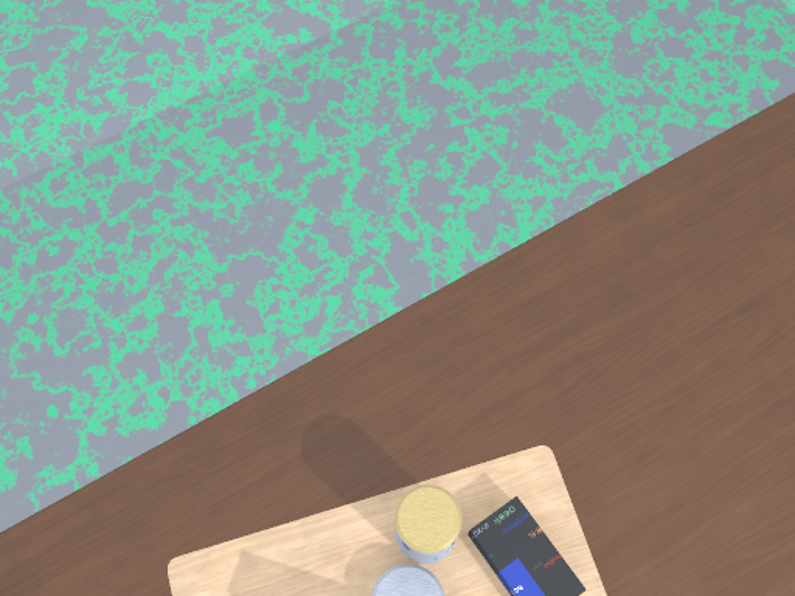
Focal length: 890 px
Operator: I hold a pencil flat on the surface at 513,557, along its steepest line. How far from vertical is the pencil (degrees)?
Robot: 90
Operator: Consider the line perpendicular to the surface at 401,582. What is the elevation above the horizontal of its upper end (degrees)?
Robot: 90
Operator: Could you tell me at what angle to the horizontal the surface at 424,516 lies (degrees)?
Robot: 0
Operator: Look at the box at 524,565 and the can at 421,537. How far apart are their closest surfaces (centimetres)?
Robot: 1.3
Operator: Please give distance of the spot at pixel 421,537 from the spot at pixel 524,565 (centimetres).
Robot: 14.1
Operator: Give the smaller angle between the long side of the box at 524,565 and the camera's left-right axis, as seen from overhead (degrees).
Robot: 55
